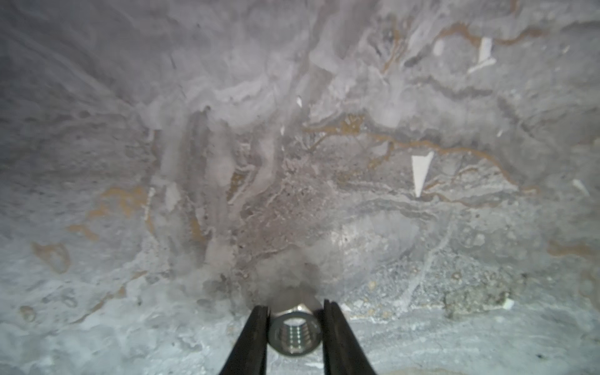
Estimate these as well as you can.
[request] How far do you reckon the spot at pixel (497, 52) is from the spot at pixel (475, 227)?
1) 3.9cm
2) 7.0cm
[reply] 2) 7.0cm
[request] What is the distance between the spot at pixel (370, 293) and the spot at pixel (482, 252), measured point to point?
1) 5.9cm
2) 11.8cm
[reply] 1) 5.9cm
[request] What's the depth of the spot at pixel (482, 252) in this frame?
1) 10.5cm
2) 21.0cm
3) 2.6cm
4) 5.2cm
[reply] 1) 10.5cm
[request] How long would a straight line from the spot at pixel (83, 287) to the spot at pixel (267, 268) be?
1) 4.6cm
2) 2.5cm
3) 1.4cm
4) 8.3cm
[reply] 4) 8.3cm
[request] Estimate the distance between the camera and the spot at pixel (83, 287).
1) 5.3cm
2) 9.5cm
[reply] 2) 9.5cm
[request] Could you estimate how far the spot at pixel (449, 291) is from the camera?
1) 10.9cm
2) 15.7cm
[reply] 1) 10.9cm
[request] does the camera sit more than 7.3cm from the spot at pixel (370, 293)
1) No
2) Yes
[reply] 2) Yes
